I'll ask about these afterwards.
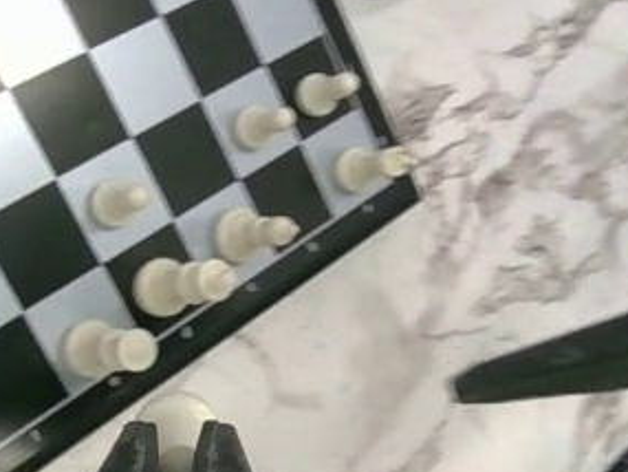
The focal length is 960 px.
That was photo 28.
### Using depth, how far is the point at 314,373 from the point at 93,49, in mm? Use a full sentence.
The distance from the point at 314,373 to the point at 93,49 is 152mm.

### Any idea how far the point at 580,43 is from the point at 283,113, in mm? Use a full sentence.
The Euclidean distance from the point at 580,43 to the point at 283,113 measures 218mm.

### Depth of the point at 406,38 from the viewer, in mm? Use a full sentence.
Looking through the camera, the point at 406,38 is about 426mm away.

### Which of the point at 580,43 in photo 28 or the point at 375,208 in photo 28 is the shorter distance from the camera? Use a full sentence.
Of the point at 580,43 in photo 28 and the point at 375,208 in photo 28, the shallower in depth is the point at 375,208 in photo 28.

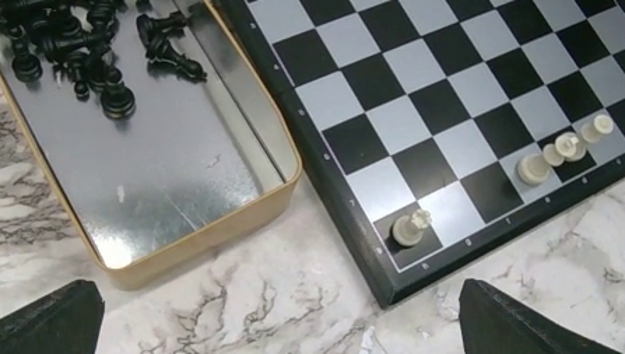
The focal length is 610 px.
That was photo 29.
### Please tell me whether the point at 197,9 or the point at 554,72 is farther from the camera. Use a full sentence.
For the point at 197,9 versus the point at 554,72, the deeper object is the point at 554,72.

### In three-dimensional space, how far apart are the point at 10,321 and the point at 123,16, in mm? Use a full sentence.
Between the point at 10,321 and the point at 123,16, the distance is 306mm.

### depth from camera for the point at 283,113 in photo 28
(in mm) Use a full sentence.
The depth of the point at 283,113 in photo 28 is 338mm.

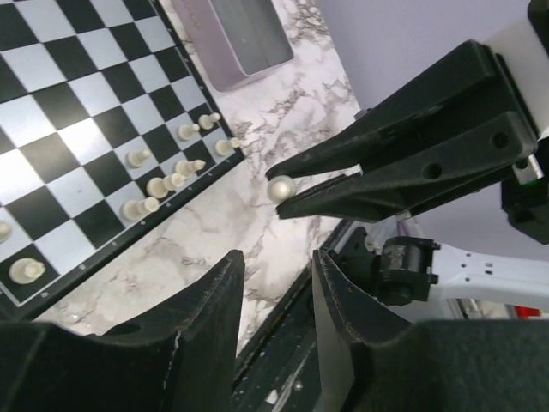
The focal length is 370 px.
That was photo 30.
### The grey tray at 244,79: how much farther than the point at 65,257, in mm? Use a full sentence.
In this image, the grey tray at 244,79 is behind the point at 65,257 by roughly 140mm.

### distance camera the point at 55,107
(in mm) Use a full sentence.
Seen from the camera, the point at 55,107 lies at a depth of 306mm.

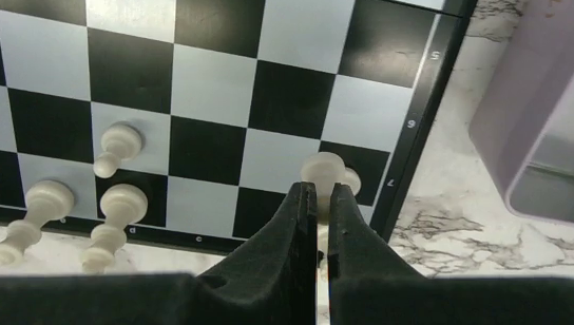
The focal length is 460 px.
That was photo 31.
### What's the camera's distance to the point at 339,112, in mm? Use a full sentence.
Measured from the camera, the point at 339,112 is 189mm away.

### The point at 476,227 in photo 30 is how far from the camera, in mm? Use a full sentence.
The picture puts the point at 476,227 in photo 30 at a depth of 751mm.

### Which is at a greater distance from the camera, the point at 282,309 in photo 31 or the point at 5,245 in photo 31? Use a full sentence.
From the camera's viewpoint, the farther of the point at 282,309 in photo 31 and the point at 5,245 in photo 31 is the point at 5,245 in photo 31.

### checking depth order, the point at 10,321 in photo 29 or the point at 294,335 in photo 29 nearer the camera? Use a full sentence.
Of the two, the point at 10,321 in photo 29 and the point at 294,335 in photo 29, the one nearest the camera is the point at 10,321 in photo 29.

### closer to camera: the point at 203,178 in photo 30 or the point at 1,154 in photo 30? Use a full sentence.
When the point at 203,178 in photo 30 and the point at 1,154 in photo 30 are compared by distance to the camera, the closer is the point at 1,154 in photo 30.

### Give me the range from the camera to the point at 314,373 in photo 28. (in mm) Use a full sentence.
The point at 314,373 in photo 28 sits 382mm from the camera.

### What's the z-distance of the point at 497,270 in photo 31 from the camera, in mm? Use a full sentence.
The depth of the point at 497,270 in photo 31 is 261mm.

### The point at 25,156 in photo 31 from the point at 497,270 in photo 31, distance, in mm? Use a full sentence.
The actual distance between the point at 25,156 in photo 31 and the point at 497,270 in photo 31 is close to 250mm.

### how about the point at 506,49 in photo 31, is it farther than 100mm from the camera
Yes

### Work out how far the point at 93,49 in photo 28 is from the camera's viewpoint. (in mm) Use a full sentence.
The camera sees the point at 93,49 in photo 28 at a depth of 318mm.

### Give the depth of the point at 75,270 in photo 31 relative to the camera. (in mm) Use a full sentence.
Relative to the camera, the point at 75,270 in photo 31 sits at a depth of 275mm.

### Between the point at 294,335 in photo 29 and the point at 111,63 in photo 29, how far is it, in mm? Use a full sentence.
The distance from the point at 111,63 in photo 29 to the point at 294,335 in photo 29 is 189mm.

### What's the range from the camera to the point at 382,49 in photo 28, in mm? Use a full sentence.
From the lens, the point at 382,49 in photo 28 is about 416mm away.

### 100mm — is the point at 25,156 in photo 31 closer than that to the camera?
No

